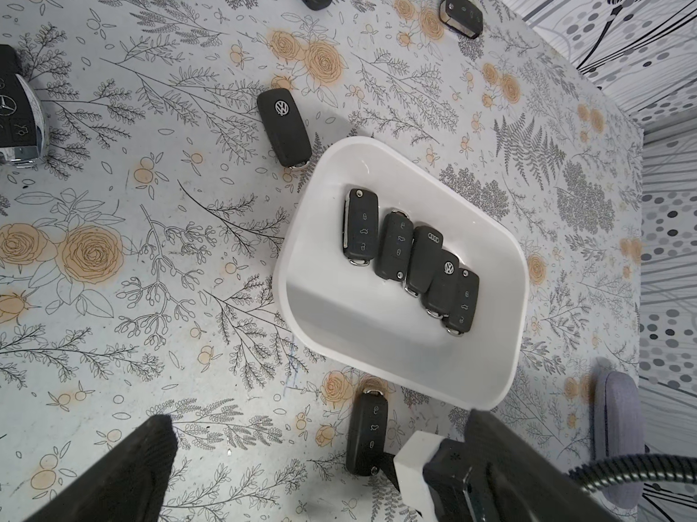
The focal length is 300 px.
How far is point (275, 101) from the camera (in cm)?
26.8
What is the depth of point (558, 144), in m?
0.464
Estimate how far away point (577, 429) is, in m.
0.418
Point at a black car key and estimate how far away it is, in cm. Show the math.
Pixel: (395, 243)
Opposite edges: (388, 279), (401, 212)
Apparent span = √((401 - 388)² + (279 - 212)²) = 68 px
True span ≈ 6.6 cm
Depth = focal length · true span / apparent span = 300 · 6.6 / 68 = 29.1 cm
